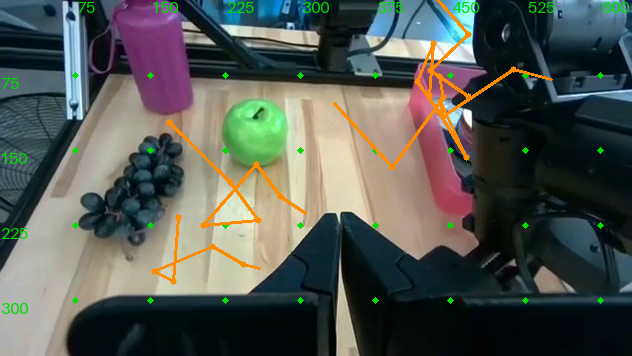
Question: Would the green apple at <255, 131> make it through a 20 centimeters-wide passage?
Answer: yes

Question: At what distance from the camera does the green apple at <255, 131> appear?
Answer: Approximately 36.9 centimeters.

